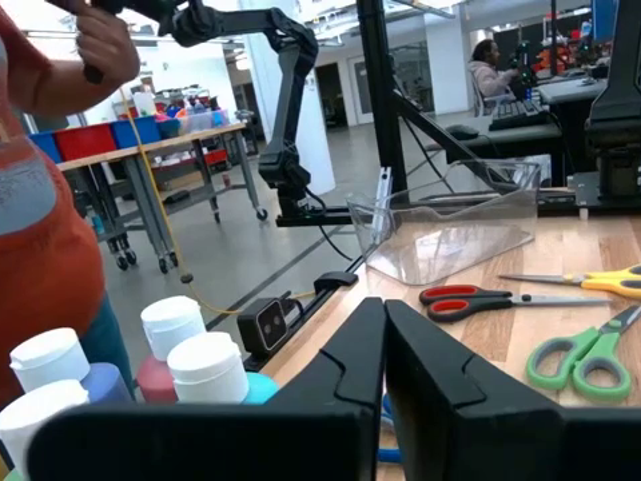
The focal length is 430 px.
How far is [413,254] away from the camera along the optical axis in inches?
21.60

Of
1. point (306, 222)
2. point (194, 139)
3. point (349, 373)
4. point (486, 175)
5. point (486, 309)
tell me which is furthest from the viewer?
point (194, 139)

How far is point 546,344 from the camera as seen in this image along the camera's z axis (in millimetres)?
384

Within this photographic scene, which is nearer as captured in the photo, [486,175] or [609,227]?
[609,227]

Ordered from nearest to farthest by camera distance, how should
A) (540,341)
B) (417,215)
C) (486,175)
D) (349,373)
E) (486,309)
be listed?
(349,373), (540,341), (486,309), (417,215), (486,175)

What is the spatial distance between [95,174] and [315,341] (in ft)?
10.132

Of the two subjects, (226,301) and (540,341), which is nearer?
(540,341)

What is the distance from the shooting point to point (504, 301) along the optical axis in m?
0.468

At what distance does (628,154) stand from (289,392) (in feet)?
2.457

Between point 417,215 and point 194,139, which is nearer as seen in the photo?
point 417,215

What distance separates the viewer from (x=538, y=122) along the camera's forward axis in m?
1.188

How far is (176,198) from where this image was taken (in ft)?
12.011

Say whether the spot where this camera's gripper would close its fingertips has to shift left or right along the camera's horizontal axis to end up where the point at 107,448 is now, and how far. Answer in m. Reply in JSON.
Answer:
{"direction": "left", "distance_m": 0.034}

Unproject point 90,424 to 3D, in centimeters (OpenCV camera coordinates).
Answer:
(-1.8, 1.4, 3.4)

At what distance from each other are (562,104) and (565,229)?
59.7cm

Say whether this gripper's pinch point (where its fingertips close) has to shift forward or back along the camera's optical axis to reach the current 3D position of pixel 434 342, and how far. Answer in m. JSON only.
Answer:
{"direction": "back", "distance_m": 0.031}

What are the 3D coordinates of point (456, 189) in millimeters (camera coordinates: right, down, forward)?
(239, -90, 754)

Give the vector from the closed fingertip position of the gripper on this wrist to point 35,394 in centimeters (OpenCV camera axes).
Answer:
(-14.3, 5.0, 9.0)

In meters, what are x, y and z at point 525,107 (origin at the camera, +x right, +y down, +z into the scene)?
(0.635, -0.411, 1.310)

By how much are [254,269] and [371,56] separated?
218.1 centimetres

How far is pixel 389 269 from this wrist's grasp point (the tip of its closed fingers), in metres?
0.511

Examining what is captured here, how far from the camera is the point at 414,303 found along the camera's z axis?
1.699 ft

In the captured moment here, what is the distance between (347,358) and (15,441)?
188 millimetres

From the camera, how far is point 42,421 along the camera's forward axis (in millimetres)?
186

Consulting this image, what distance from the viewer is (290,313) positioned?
1.725ft

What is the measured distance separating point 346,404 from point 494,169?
74.2 centimetres

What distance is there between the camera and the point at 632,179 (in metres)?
0.635
